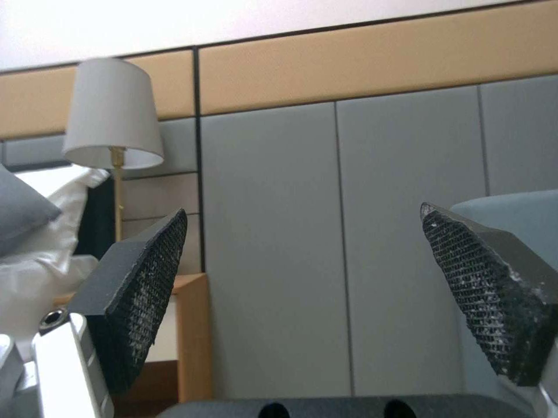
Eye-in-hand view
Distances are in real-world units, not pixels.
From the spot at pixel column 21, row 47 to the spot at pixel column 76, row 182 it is 67 cm.
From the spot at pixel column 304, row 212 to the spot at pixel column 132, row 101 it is 70 cm.
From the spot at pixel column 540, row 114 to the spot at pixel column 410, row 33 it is 56 cm.
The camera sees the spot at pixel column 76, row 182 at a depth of 105 cm.
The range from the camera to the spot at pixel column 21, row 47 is 127 cm.
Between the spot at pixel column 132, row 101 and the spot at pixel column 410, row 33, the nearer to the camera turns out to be the spot at pixel column 132, row 101.
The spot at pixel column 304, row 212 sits 113 cm from the camera.
